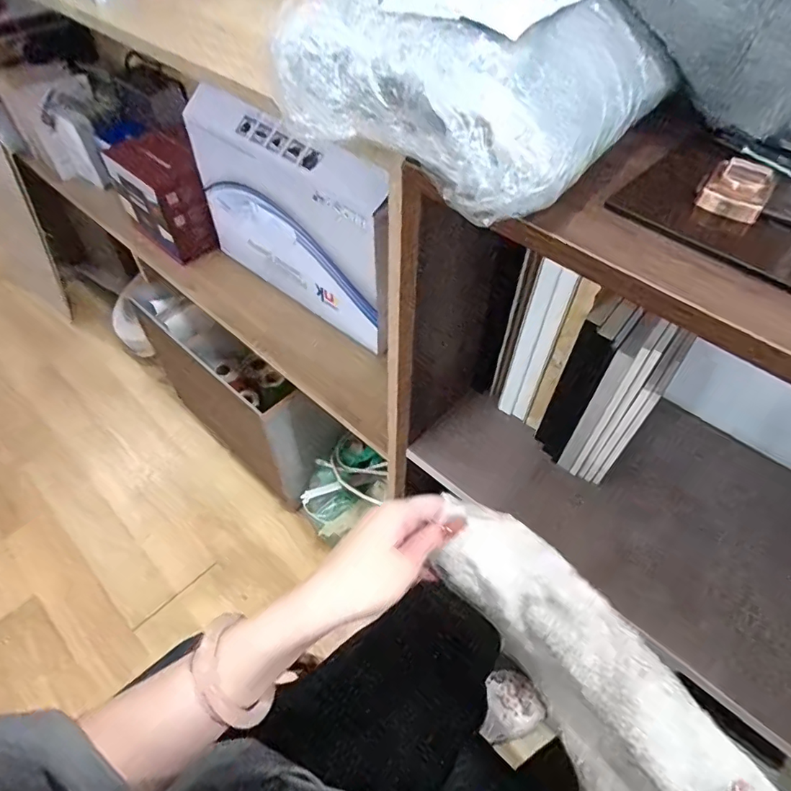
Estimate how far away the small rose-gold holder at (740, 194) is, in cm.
32.4
